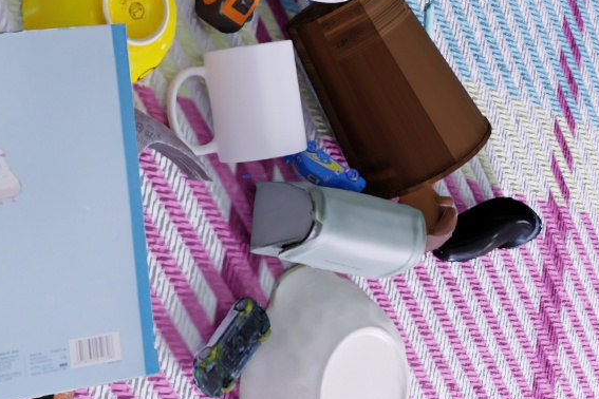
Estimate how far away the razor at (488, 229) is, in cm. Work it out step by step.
Edges: (433, 251), (542, 223)
Physical size across the line of sight ≈ 11.5 cm
Size in pixels = √((542 - 433)² + (251 - 223)²) = 113 px
Focal length ≈ 970 px
Depth = focal length · physical size / size in pixels = 970 · 11.5 / 113 = 98.7 cm
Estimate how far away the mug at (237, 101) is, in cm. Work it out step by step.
Edges: (166, 114), (300, 94)
Physical size across the line of sight ≈ 11.1 cm
Size in pixels = √((300 - 166)² + (114 - 94)²) = 135 px
Depth = focal length · physical size / size in pixels = 970 · 11.1 / 135 = 79.8 cm
